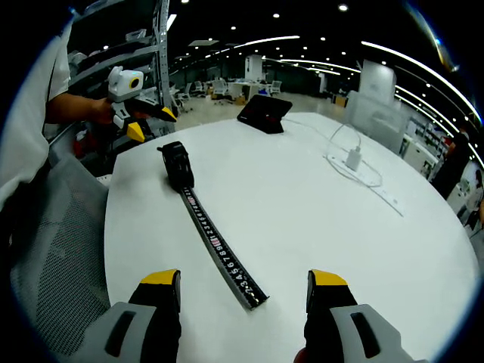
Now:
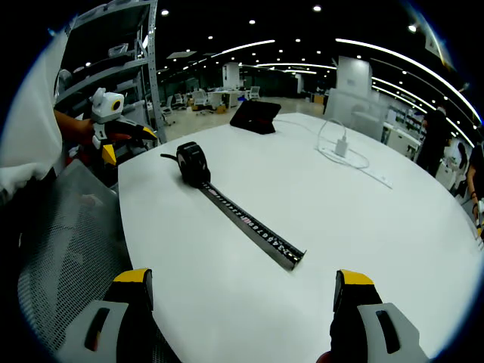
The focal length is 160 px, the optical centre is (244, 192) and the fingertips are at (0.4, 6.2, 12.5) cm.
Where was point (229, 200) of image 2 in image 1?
[205, 212]
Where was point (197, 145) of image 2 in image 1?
[182, 146]
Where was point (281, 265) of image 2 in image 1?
[241, 302]
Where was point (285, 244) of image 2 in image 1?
[250, 281]
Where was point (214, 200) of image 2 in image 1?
[190, 210]
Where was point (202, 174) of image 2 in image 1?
[184, 178]
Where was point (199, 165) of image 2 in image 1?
[179, 170]
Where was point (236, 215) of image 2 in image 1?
[206, 233]
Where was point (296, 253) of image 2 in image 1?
[259, 294]
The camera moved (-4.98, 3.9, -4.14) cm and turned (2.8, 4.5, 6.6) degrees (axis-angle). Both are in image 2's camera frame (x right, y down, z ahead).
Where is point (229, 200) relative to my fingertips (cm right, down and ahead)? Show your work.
Same point in image 1: (205, 212)
Lens distortion: small
With the camera's turn undone = (205, 212) rotated by (-2.8, -4.5, -6.6) degrees = (194, 226)
Parallax in x = 194 - 229 = -35 px
Pixels from centre = 194 - 244 = -50 px
Depth = (focal length * move right - pixels from centre * move ahead) / parallax = (160 * (-4.98) - (-50) * (-4.14)) / (-35) = (-796.8 - 207) / (-35) = -1003.8 / (-35) = 28.7 cm
Right of the camera = (x - centre x) * depth / focal length = (229 - 244) * 28.7 / 160 = -2.7 cm
Down from the camera = (y - centre y) * depth / focal length = (200 - 192) * 28.7 / 160 = 1.4 cm
From the fingertips = (right, down, depth) - fingertips = (-2.7, 1.4, 28.7) - (0.4, 6.2, 12.5) = (-3.1, -4.8, 16.2) cm
Between the fingers? no
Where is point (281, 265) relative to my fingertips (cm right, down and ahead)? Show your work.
Same point in image 1: (241, 302)
Lens distortion: too large to triangulate
Depth ≈ 19.3 cm
Right of the camera ≈ 5.0 cm
Down from the camera ≈ 9.8 cm
From the fingertips = (right, down, depth) - fingertips = (5.0, 9.8, 19.3) - (0.4, 6.2, 12.5) = (4.6, 3.6, 6.8) cm
Between the fingers? no
